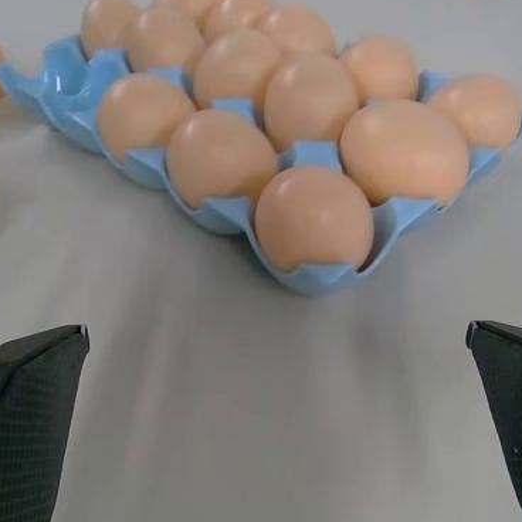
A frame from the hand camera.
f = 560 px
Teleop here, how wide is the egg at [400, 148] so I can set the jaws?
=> 4.7 centimetres
